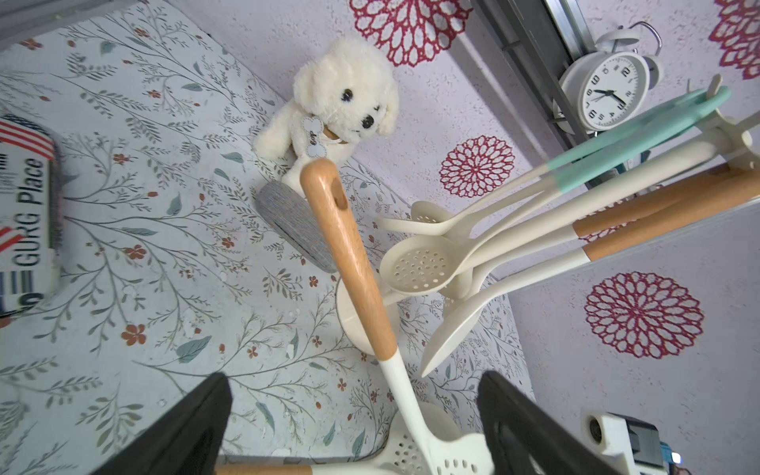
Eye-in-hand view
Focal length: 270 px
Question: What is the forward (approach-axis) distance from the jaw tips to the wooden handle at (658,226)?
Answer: Approximately 13.3cm

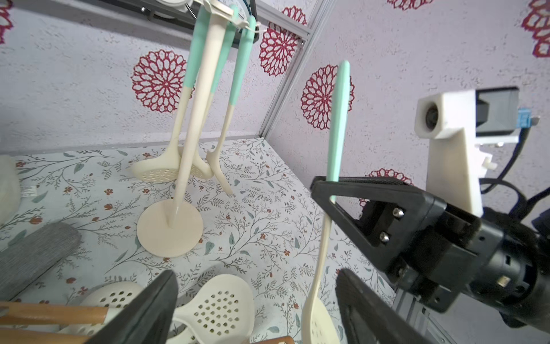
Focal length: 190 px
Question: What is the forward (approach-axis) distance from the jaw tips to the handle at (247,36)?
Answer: Approximately 21.1cm

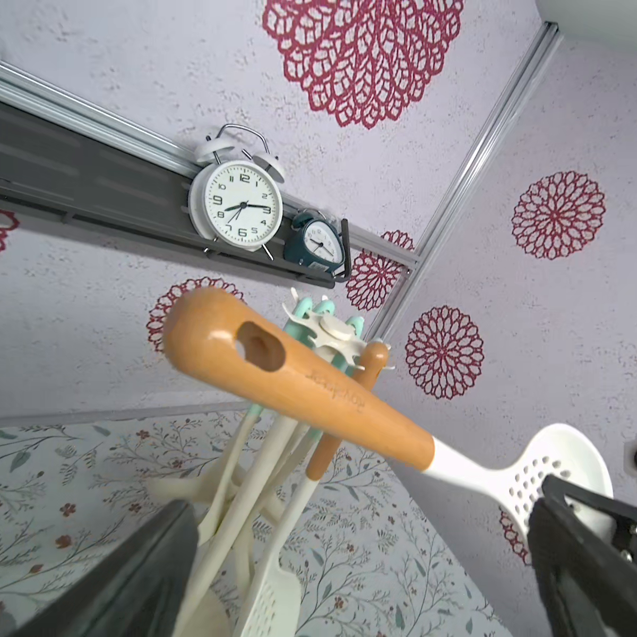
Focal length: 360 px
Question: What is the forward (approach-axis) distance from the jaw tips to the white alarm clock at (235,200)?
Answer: Approximately 39.2cm

